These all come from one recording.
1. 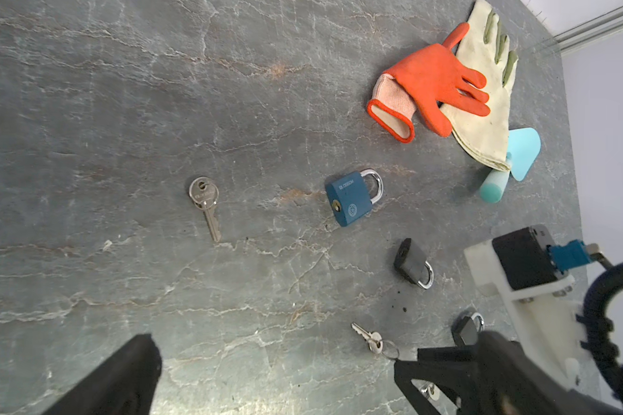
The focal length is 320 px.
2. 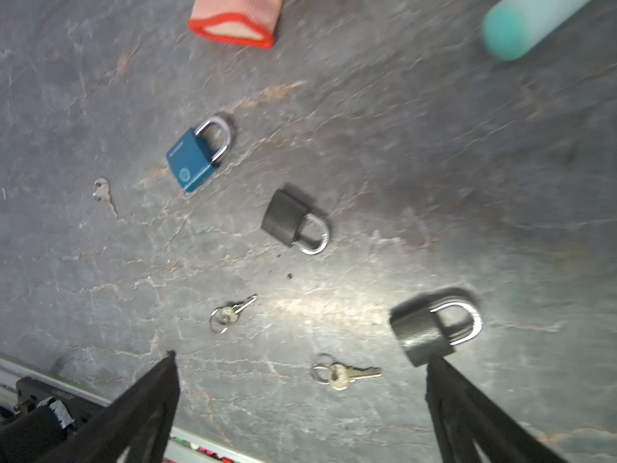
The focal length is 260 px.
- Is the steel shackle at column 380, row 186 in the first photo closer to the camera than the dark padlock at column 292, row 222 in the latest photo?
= No.
